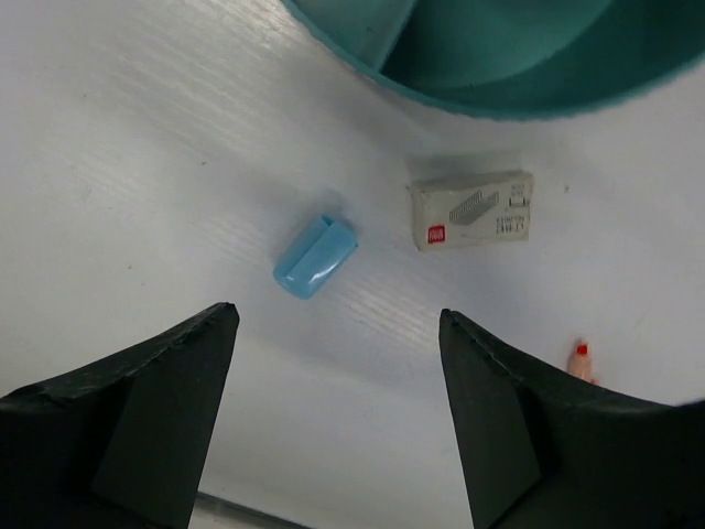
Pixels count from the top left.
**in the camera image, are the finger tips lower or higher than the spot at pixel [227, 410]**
The finger tips are higher in the camera image.

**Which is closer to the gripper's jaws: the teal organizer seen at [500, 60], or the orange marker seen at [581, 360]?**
It's the teal organizer.

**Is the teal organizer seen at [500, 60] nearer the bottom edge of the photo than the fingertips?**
No.

